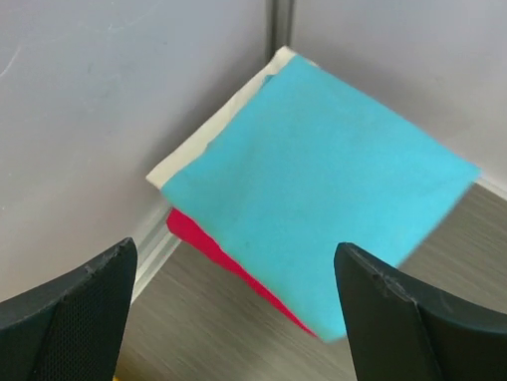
Not the length, the width: how wide is the cloth at (314, 169)? (in cm) Tell me briefly. Something like 23.2 centimeters.
How far into the scene is the cloth at (314, 169), counting from the camera? (in cm) Tell me briefly. It's 40.1 centimeters away.
